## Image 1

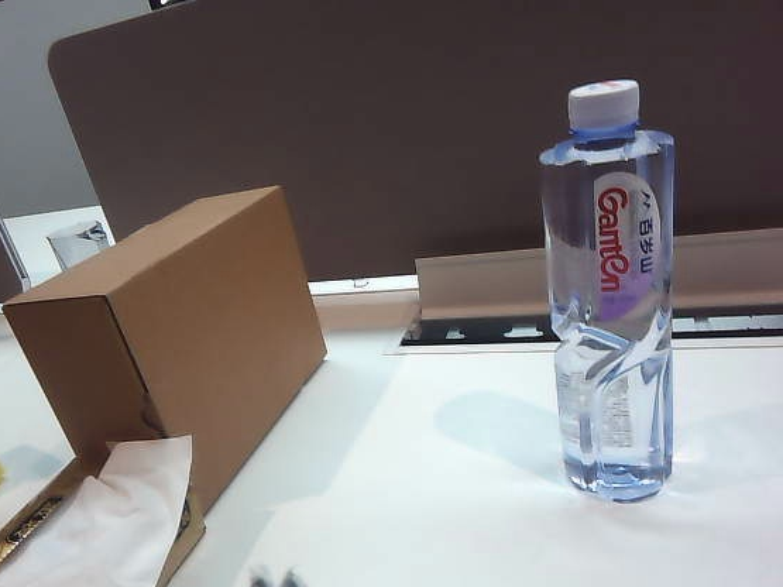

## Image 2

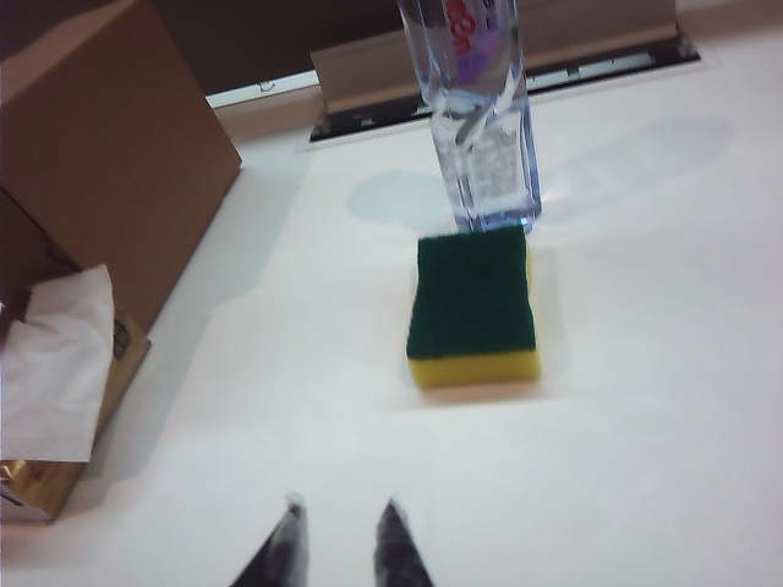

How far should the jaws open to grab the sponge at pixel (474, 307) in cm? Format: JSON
{"estimate_cm": 6.6}

